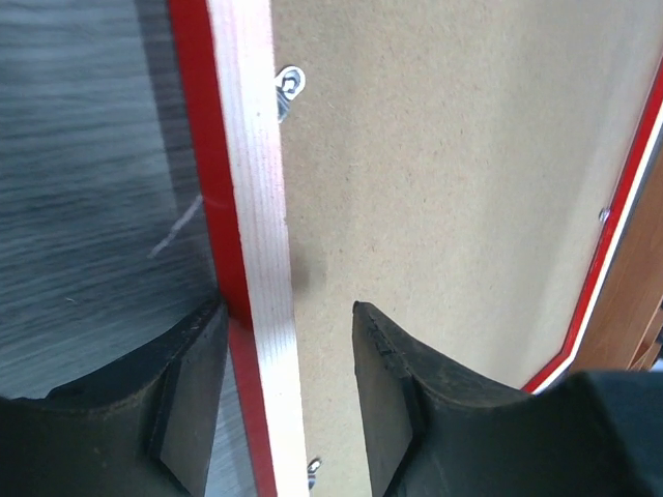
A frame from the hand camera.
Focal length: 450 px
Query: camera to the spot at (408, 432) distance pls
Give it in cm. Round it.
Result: ~7 cm.
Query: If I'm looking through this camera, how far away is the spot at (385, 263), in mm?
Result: ~193 mm.
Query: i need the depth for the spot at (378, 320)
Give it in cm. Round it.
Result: ~12 cm.
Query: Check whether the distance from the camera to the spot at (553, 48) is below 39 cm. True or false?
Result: True.
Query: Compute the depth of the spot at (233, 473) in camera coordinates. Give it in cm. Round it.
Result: ~19 cm.
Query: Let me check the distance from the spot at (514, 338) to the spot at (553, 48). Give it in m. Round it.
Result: ~0.21 m.
